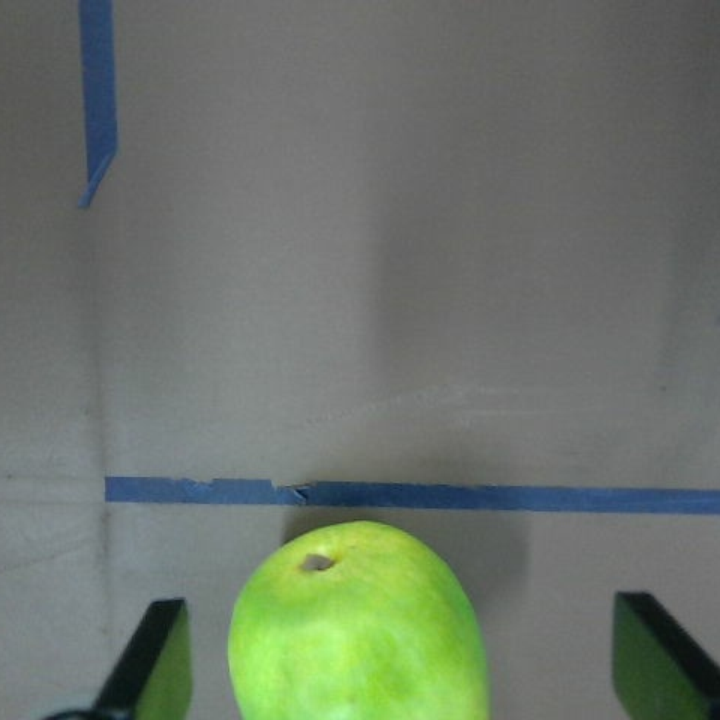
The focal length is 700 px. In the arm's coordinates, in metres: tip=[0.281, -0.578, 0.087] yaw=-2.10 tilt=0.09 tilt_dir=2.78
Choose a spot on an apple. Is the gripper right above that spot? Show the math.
Apple: at (353, 626)
Spot straight below the gripper: (374, 470)
Error right in the image ≈ -0.009 m
Error up in the image ≈ -0.025 m
Image right, in the arm's axes = (cos(yaw), sin(yaw)) = (cos(-2.10), sin(-2.10)) = (-0.505, -0.863)
Image up, in the arm's axes = (-sin(yaw), cos(yaw)) = (0.863, -0.505)
Move = error right × image right + error up × image up = -0.009 × (-0.505, -0.863) + (-0.025) × (0.863, -0.505) = (-0.017, 0.020) m
Goal = tip + move = (0.281, -0.578) + (-0.017, 0.020) = (0.264, -0.558) m
Length of the move = √((-0.017)² + 0.020²) = 0.026 m
Lined up (within 0.02 m)? 0.026 ≥ 0.02, so no
